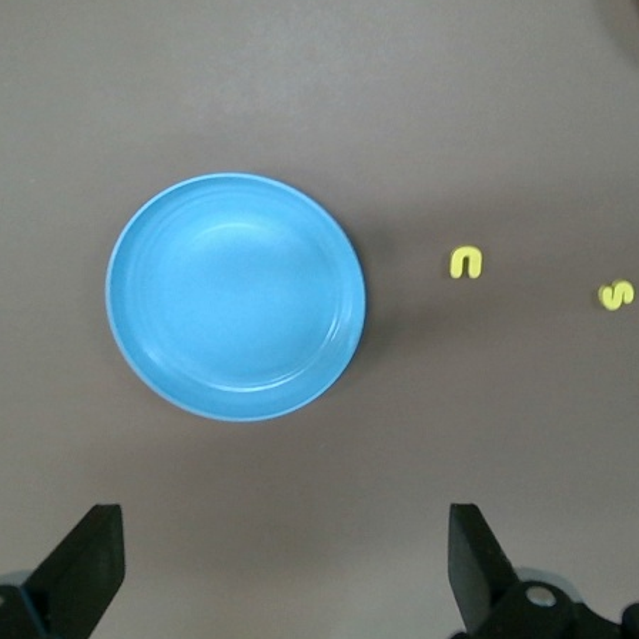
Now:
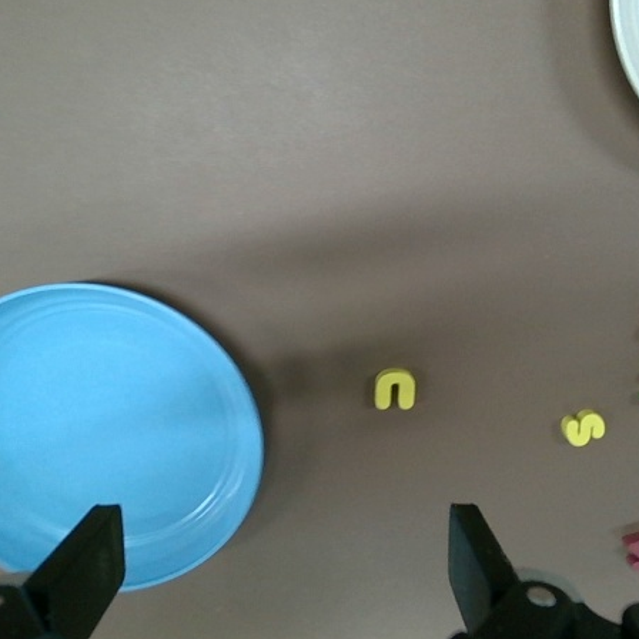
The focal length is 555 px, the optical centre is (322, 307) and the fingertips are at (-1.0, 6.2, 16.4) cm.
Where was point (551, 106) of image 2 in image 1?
[591, 29]
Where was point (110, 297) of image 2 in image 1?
[253, 184]
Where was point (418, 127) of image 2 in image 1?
[486, 50]
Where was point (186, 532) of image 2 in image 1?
[302, 376]
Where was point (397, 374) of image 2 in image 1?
[468, 249]
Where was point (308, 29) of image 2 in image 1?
out of view
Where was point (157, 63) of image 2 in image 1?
[288, 3]
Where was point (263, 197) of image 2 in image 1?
[365, 108]
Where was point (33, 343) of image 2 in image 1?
[190, 224]
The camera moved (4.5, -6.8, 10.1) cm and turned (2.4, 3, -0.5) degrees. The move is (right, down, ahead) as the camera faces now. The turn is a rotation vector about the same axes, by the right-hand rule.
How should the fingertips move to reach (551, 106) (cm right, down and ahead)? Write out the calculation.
Match in image 1: (591, 29)
Lens distortion: too large to triangulate
Depth ≈ 30.7 cm
Right of the camera ≈ 12.8 cm
Down from the camera ≈ -11.2 cm
Offset = (right, down, depth) - fingertips = (12.8, -11.2, 30.7) - (-1.0, 6.2, 16.4) = (13.8, -17.4, 14.3) cm
Between the fingers? no
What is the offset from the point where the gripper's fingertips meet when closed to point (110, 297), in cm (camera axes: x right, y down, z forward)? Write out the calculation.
Match in image 1: (253, 184)
Lens distortion: small
Corrected for the turn = (253, 184) rotated by (-2.4, -3, 0.5) degrees = (225, 207)
Parallax in x = 225 - 110 = 115 px
Pixels from centre = 225 - 322 = -97 px
Depth = (focal length · move right - pixels from centre · move ahead) / parallax = (555 · 4.5 - (-97) · 10.1) / 115 = (2497.5 - (-979.7)) / 115 = 3477.2 / 115 = 30.2 cm
Right of the camera = (x - centre x) · depth / focal length = (110 - 322) · 30.2 / 555 = -11.5 cm
Down from the camera = (y - centre y) · depth / focal length = (297 - 307) · 30.2 / 555 = -0.5 cm
Offset = (right, down, depth) - fingertips = (-11.5, -0.5, 30.2) - (-1.0, 6.2, 16.4) = (-10.5, -6.7, 13.8) cm
Between the fingers? no
